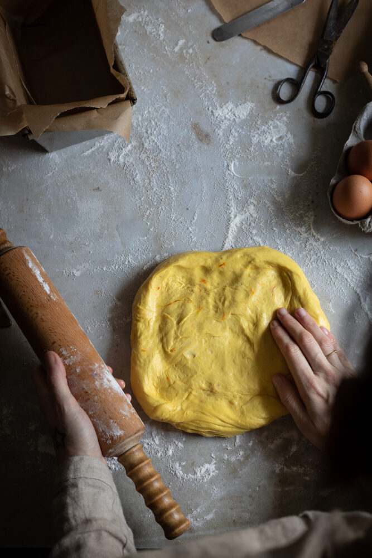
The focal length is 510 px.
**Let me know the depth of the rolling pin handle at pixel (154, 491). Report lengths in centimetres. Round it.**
Approx. 49 centimetres

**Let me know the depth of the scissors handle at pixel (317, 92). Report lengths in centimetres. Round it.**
Approx. 67 centimetres

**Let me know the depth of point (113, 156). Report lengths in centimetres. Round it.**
Approx. 66 centimetres

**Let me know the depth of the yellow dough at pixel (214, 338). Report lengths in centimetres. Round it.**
Approx. 58 centimetres

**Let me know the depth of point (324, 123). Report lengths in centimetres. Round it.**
Approx. 68 centimetres

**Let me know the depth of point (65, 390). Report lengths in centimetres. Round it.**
Approx. 48 centimetres

